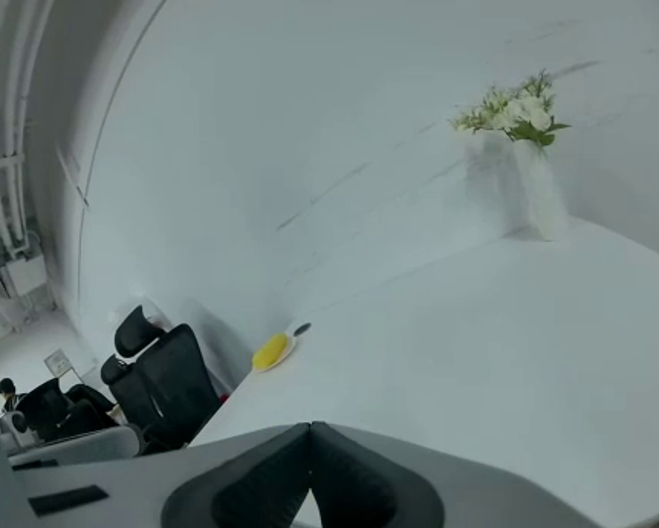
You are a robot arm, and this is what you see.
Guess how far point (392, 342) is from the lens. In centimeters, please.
The depth is 41cm.
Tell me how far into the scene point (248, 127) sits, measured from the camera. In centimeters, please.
I'd estimate 69cm.
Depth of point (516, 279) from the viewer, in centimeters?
Estimated at 37cm.
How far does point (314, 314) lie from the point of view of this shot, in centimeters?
Its depth is about 82cm.
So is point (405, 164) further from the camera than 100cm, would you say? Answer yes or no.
No
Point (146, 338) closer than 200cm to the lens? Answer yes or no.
Yes
